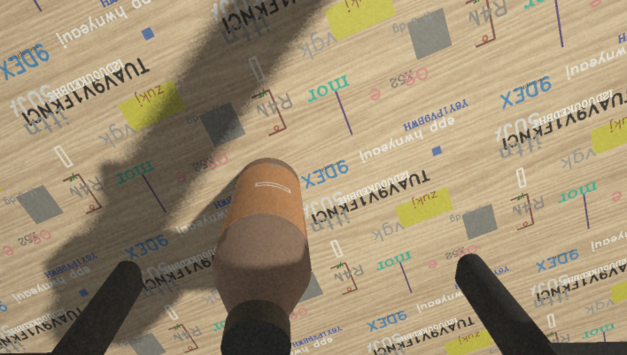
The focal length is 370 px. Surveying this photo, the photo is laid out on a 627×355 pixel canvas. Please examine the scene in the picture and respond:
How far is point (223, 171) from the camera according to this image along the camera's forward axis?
1.032 feet

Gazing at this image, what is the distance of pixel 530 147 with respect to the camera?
33.2cm

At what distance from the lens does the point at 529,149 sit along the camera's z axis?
1.090 feet

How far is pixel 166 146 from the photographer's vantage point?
302 mm

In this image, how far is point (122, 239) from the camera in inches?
12.94

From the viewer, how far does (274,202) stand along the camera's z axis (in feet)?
0.755

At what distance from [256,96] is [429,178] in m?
0.167

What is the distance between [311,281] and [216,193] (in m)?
0.128

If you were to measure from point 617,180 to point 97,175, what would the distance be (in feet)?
1.520

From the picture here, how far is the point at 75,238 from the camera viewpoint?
32.4cm

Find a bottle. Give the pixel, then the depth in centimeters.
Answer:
[261, 266], 18.0 centimeters

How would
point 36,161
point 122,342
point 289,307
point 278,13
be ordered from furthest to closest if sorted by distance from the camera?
point 122,342
point 36,161
point 278,13
point 289,307

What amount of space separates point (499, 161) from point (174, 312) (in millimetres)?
339

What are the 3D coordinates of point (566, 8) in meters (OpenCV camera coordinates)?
(0.192, -0.129, 0.293)

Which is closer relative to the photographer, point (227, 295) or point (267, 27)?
point (227, 295)

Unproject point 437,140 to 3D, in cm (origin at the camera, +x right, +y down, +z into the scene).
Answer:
(10.5, -3.2, 32.2)

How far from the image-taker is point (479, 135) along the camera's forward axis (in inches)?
12.75
